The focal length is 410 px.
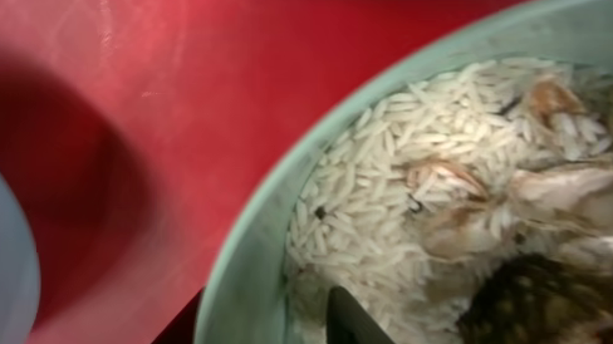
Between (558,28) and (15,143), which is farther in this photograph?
(15,143)

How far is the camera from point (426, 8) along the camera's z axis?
0.285 feet

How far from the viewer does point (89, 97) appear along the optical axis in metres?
0.096

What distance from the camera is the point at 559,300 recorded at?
9.2cm

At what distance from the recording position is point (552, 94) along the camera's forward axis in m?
0.088

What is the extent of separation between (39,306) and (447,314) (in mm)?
118

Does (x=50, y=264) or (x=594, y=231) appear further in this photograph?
(x=50, y=264)

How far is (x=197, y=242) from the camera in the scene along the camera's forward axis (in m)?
0.110

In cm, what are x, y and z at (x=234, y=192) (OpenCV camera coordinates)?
(-1.9, 0.5, 10.4)

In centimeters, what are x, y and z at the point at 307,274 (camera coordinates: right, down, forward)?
(0.0, 2.5, 10.0)

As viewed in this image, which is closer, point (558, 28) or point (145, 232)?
point (558, 28)

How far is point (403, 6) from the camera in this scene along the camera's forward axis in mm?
87

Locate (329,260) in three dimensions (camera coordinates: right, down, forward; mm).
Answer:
(5, 21, 98)

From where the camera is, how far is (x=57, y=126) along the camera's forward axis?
0.099m

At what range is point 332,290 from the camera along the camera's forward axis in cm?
9.1

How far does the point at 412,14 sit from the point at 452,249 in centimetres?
5.4

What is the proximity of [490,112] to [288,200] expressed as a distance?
0.047 metres

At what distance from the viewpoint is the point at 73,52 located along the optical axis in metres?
0.092

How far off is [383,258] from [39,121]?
0.093 meters

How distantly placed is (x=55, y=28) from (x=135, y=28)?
2.0 cm

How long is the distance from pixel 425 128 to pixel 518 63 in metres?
0.022
